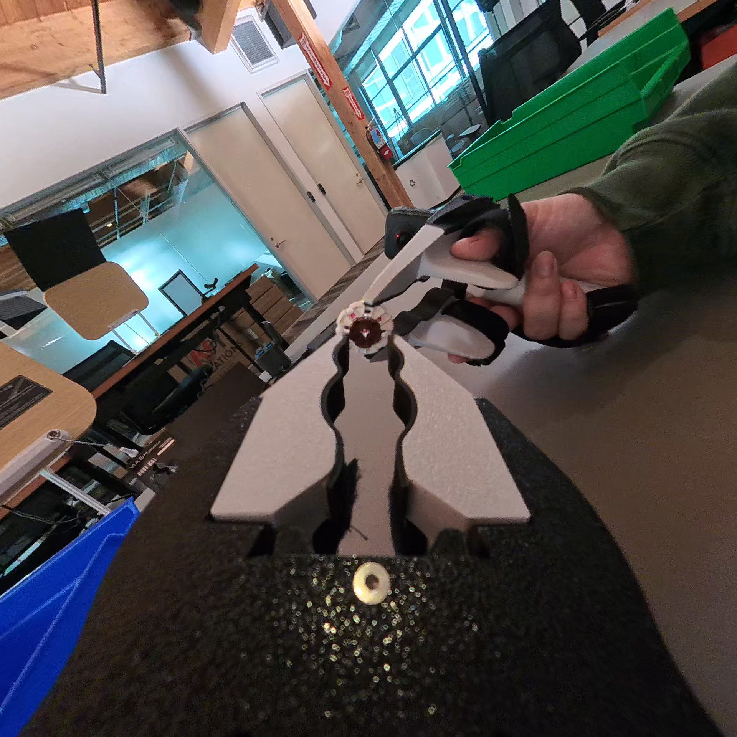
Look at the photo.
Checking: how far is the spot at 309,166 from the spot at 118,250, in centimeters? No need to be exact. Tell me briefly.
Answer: Between the spot at 309,166 and the spot at 118,250, the distance is 269 cm.
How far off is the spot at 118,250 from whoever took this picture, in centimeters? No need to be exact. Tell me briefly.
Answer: The range from the camera to the spot at 118,250 is 318 cm.
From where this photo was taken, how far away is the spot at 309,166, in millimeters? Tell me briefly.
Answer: Seen from the camera, the spot at 309,166 lies at a depth of 4398 mm.
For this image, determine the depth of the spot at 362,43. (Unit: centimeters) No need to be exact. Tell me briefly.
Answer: The range from the camera to the spot at 362,43 is 463 cm.
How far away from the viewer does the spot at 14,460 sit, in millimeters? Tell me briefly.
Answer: The spot at 14,460 has a depth from the camera of 335 mm.
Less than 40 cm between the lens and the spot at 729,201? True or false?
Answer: true
